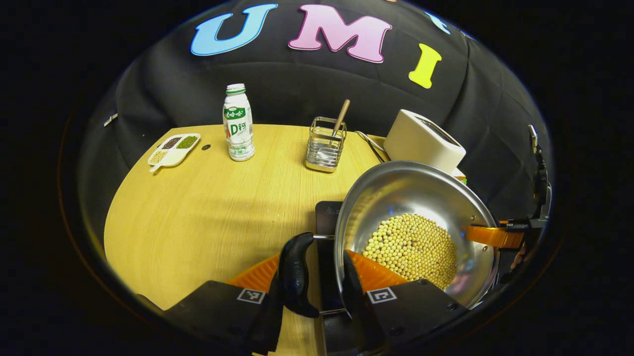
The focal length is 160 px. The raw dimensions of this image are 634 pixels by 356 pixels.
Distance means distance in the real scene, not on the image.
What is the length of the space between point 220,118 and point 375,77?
2.118ft

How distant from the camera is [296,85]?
472 millimetres

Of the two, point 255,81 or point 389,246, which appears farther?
point 255,81

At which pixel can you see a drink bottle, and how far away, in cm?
[237,123], 27.8 cm

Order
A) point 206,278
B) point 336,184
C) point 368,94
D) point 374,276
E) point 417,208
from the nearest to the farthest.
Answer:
point 374,276, point 206,278, point 417,208, point 336,184, point 368,94

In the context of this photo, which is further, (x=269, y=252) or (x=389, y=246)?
(x=269, y=252)

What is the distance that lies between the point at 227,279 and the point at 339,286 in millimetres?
186

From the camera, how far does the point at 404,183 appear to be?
21.1 cm

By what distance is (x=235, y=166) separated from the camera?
0.340 metres

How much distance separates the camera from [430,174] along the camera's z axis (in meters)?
0.203

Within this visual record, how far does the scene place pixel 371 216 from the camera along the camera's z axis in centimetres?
19.8

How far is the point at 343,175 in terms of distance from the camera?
14.34 inches

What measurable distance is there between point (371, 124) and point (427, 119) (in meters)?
0.297

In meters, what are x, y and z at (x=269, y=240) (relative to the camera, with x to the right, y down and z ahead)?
(-0.076, 0.109, 0.229)

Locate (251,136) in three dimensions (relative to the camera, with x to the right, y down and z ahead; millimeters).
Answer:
(-151, -118, 335)

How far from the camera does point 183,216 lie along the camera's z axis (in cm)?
21.6

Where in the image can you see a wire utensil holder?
[324, 149]

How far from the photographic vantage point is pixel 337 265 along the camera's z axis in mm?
99

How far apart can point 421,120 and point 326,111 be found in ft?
1.193
